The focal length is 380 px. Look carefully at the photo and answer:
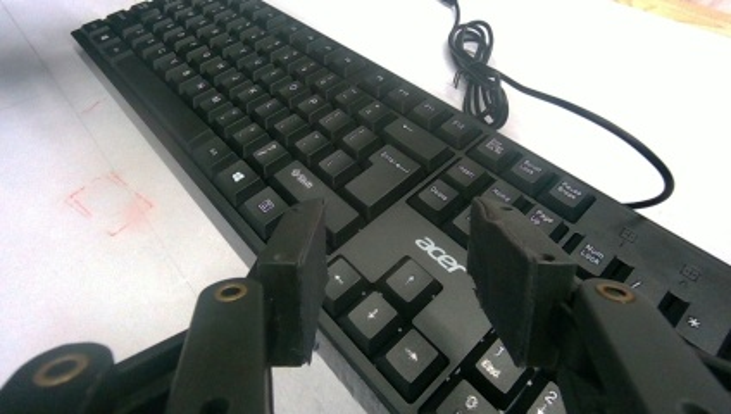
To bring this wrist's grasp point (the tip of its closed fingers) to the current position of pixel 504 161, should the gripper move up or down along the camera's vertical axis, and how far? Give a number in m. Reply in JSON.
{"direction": "up", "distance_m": 0.029}

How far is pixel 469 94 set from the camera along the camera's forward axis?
0.234 meters

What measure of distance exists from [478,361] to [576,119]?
17.1 centimetres

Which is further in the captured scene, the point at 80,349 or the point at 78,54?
the point at 78,54

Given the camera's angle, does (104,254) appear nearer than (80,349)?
No

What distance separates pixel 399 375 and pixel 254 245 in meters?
0.078

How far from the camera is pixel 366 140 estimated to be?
0.182 metres

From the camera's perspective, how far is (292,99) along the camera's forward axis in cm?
20.7

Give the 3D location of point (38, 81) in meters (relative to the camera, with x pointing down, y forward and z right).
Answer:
(-0.089, 0.263, -0.230)

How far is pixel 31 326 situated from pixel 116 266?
3.6cm

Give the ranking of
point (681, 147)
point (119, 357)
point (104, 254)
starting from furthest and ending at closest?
1. point (681, 147)
2. point (104, 254)
3. point (119, 357)

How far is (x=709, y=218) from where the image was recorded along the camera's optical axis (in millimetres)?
179

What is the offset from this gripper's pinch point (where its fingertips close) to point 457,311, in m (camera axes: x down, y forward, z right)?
(0.029, 0.022, 0.025)

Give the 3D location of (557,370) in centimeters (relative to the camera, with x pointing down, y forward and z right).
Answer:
(3.2, 7.4, 3.9)

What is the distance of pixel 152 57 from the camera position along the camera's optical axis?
244 millimetres

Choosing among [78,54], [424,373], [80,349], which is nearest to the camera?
[80,349]

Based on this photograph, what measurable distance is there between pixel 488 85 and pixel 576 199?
91 mm

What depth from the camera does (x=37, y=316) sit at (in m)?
0.154

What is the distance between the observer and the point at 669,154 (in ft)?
0.674

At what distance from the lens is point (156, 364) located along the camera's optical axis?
6.2 centimetres

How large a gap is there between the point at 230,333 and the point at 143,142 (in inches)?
8.01

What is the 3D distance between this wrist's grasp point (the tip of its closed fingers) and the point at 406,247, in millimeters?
40

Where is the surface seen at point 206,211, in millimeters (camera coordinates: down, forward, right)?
(2, 187, -79)

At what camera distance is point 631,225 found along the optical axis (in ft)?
0.497

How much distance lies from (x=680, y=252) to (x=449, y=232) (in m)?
0.088

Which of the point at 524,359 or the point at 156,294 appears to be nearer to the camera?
the point at 524,359

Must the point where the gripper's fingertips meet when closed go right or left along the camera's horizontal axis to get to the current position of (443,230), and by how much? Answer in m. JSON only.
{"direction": "right", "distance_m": 0.024}
